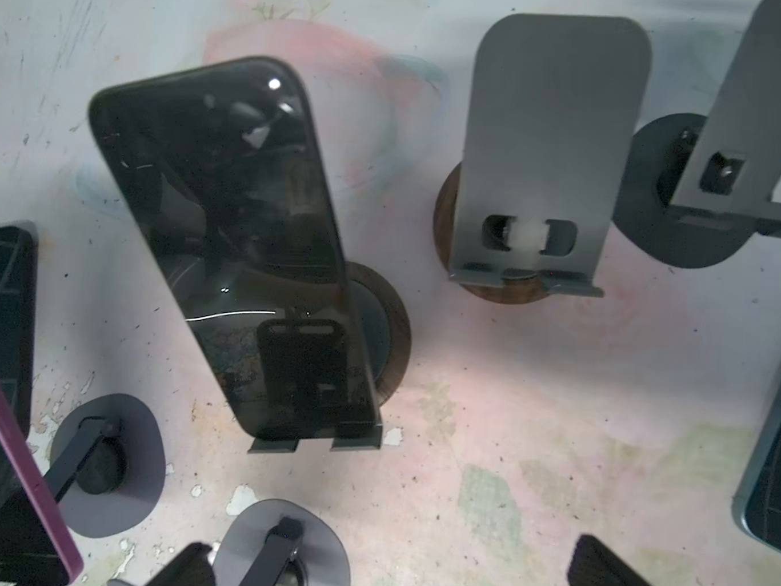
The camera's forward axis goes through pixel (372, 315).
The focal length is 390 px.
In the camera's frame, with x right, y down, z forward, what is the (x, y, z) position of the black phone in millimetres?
[-54, -30, 138]
